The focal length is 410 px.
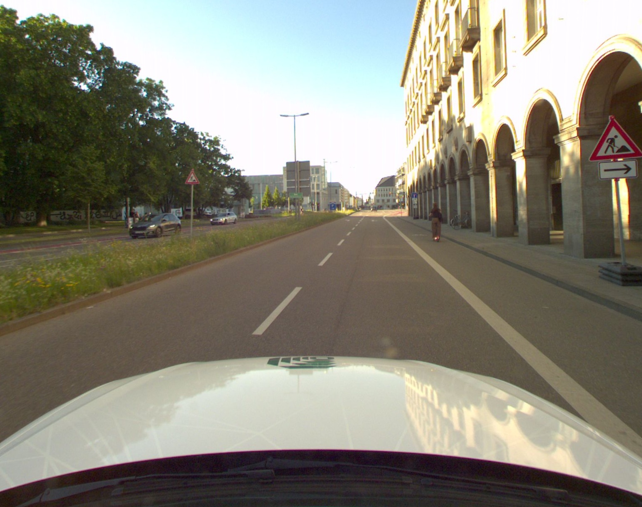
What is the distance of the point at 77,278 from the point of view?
7.48 m

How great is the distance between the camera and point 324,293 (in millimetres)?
7365

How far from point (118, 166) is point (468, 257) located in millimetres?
35633

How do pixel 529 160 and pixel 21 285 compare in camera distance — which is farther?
pixel 529 160

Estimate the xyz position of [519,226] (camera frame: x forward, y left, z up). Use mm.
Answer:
(15395, -7211, 1033)

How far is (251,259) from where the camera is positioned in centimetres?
1182

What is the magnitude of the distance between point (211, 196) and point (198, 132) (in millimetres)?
16954

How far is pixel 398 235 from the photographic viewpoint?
2194 centimetres

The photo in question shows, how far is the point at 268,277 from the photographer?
8.94 meters

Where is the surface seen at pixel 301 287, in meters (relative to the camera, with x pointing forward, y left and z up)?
(7.84, 0.39, -0.61)

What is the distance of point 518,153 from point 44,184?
107 ft

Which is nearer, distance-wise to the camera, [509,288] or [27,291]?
[27,291]

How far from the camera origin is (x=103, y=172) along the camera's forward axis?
30.3 m

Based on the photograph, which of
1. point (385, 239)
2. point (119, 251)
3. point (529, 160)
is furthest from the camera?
point (385, 239)

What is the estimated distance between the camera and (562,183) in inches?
461

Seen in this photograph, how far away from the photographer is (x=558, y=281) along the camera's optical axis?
8.39m

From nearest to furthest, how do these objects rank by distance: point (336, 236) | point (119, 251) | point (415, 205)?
point (119, 251) → point (336, 236) → point (415, 205)

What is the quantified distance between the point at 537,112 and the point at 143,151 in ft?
142

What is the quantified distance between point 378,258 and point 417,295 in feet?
16.8

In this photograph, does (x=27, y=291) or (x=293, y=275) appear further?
(x=293, y=275)

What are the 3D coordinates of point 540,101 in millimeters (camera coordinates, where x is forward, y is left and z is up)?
(13186, -7091, 4872)

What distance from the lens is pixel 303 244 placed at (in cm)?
1663

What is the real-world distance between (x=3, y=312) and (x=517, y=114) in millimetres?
15869
